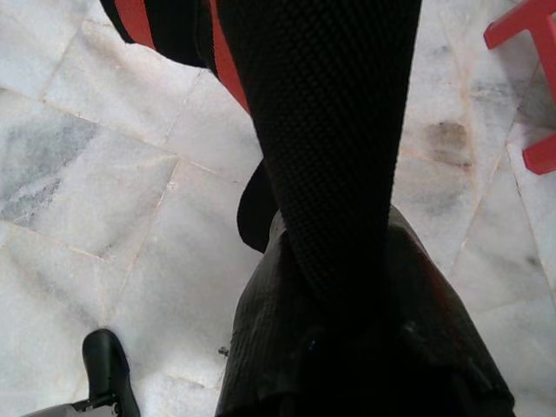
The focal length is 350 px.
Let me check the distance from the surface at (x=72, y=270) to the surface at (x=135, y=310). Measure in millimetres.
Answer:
Around 148 mm.
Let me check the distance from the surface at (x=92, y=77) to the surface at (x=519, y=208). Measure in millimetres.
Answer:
Around 945 mm.
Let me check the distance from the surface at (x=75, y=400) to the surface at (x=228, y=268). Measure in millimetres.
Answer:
Around 371 mm.
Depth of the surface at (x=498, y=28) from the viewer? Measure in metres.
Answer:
It's 0.742 m away.
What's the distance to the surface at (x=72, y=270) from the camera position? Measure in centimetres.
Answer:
Around 67.6 cm.
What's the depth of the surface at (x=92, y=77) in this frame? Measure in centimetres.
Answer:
Close to 71.9 cm.
